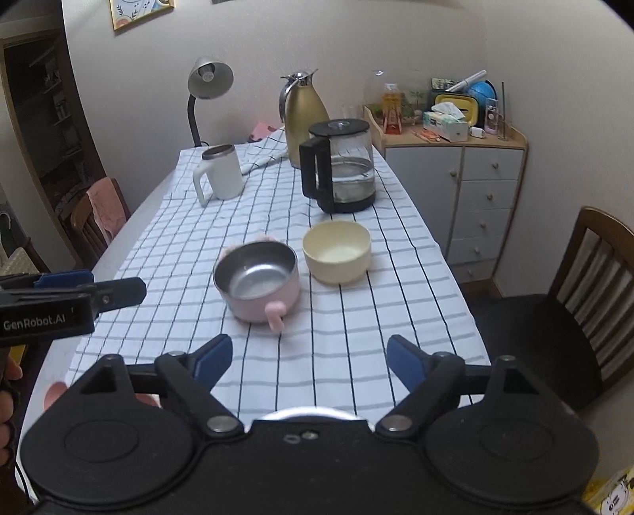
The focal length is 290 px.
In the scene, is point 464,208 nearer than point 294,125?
No

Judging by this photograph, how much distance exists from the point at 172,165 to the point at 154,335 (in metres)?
1.036

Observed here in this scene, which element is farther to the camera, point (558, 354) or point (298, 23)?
point (298, 23)

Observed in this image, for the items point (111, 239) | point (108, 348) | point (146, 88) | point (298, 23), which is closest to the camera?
point (108, 348)

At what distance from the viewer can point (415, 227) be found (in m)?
0.550

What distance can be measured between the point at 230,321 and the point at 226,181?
423mm

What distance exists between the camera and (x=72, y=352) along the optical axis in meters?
0.405

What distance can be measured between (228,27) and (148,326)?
109.8 cm

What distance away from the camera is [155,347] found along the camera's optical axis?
0.408 m

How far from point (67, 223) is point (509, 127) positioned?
3.944 meters

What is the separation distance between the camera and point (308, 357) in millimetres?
372

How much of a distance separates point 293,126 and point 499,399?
0.827 metres

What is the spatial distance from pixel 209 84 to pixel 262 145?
0.290 meters

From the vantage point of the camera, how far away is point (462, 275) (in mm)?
1253

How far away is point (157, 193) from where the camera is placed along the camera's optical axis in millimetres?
877

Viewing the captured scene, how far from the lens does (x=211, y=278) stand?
515mm

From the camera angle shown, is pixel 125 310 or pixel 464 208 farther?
pixel 464 208

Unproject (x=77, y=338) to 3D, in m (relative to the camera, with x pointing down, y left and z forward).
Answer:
(0.136, 0.460, 0.430)

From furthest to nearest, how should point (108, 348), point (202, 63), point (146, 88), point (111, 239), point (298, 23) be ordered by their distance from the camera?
point (111, 239) → point (146, 88) → point (298, 23) → point (202, 63) → point (108, 348)

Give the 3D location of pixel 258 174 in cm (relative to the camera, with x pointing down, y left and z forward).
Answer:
(-28.3, 15.8, 84.1)

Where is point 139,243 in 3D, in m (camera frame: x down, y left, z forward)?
(-0.065, 0.432, 0.649)

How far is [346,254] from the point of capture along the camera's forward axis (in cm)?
51.3

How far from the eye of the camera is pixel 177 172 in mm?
863
